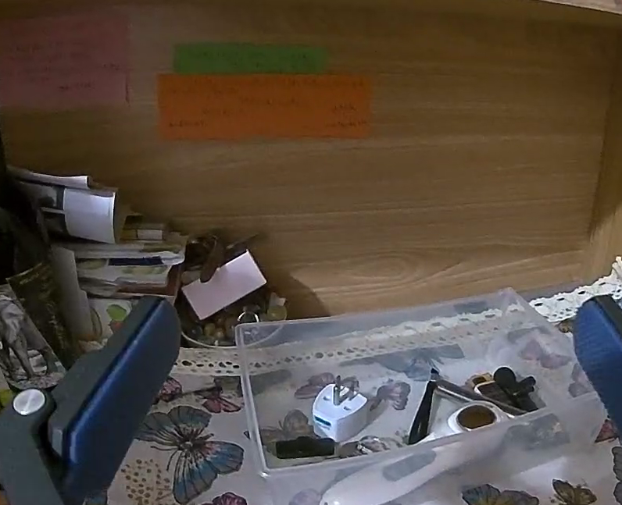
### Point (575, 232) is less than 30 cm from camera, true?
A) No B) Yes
A

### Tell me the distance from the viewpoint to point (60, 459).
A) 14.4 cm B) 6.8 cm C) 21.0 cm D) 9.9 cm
B

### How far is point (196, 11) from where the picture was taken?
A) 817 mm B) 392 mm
B

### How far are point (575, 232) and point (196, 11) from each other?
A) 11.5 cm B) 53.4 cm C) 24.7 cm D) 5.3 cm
B

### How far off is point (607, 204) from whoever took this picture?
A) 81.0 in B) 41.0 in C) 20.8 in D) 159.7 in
C

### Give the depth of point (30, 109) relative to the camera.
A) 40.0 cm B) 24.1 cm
A

